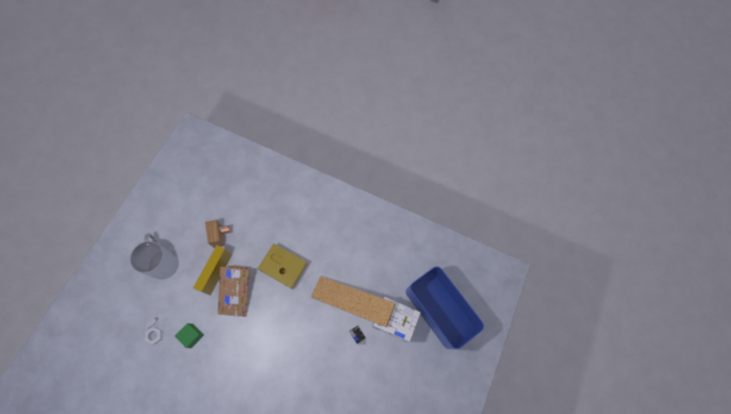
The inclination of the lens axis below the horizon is 71°.
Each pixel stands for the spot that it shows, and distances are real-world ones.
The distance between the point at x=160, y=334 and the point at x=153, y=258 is 21.6 centimeters.
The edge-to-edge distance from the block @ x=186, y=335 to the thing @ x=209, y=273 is 8.5 centimeters.
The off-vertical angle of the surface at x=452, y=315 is 90°.
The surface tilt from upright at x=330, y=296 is 66°.
